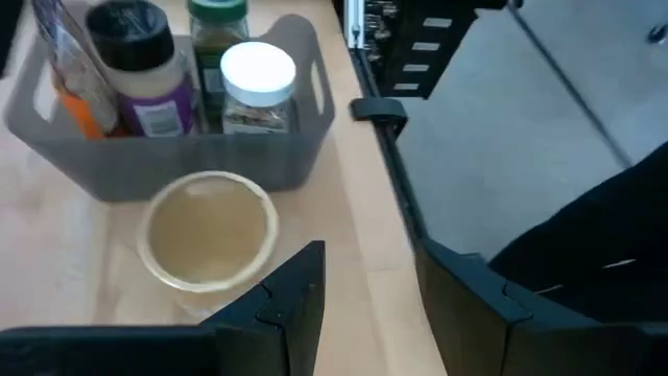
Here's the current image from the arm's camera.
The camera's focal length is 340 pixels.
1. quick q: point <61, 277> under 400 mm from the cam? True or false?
True
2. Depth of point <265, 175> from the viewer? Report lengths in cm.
27.1 cm
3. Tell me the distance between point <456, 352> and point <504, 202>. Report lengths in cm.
151.2 cm
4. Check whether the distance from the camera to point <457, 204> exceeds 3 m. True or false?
False
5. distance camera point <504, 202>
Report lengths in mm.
1427 mm
